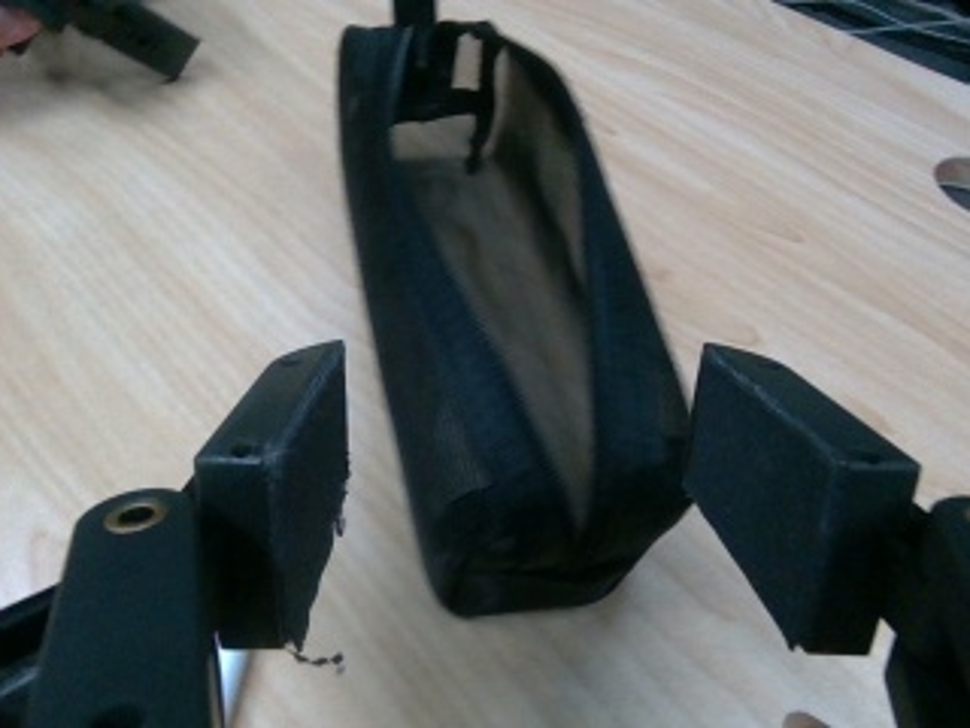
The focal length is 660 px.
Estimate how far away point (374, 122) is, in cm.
19.0
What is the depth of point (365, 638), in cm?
17.4
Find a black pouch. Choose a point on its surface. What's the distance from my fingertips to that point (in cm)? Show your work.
Where the fingertips would meet: pixel (505, 401), depth ~ 11.2 cm
Black pouch: pixel (495, 253), depth ~ 26.1 cm
Ahead = object depth - fingertip depth = 26.1 - 11.2 = 14.9 cm
Right of the fingertips ~ 0.8 cm
Down from the fingertips ~ -5.0 cm
Straight-line distance = sqrt(ahead**2 + right**2 + down**2) = sqrt(14.9**2 + 0.8**2 + (-5.0)**2) = 15.7 cm
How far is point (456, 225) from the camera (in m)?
0.269
